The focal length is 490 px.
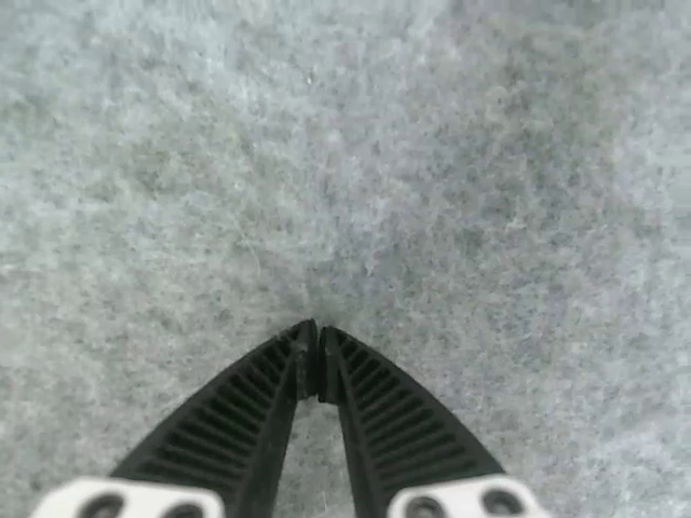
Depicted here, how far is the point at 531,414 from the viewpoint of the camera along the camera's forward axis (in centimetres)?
13.3

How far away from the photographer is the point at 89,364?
0.385 ft

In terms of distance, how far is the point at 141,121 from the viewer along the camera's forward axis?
0.362 feet

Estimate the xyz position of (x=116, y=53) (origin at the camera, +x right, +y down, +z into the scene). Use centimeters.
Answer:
(-4.9, -4.4, 10.8)

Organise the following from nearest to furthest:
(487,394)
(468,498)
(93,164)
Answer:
1. (468,498)
2. (93,164)
3. (487,394)

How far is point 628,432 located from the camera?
0.136m

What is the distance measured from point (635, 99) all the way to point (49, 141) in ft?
0.453

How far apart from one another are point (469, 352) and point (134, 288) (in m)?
0.085

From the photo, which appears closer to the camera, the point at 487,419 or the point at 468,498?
the point at 468,498

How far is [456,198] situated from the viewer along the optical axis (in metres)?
0.121

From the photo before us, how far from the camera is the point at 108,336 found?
117mm

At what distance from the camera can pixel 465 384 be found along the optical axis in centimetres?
13.0

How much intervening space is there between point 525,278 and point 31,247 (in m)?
0.119

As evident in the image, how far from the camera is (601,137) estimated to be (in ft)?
0.400

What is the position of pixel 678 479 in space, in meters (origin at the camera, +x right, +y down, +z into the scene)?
(0.098, 0.065, 0.140)

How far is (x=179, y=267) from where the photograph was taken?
0.116m

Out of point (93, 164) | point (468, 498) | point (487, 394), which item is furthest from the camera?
point (487, 394)

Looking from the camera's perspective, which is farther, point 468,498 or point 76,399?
point 76,399

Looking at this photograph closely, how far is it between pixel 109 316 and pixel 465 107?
98 mm

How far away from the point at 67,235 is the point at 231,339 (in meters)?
0.044

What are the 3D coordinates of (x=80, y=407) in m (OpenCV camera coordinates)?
(-0.062, 0.037, 0.118)

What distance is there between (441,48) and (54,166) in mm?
92
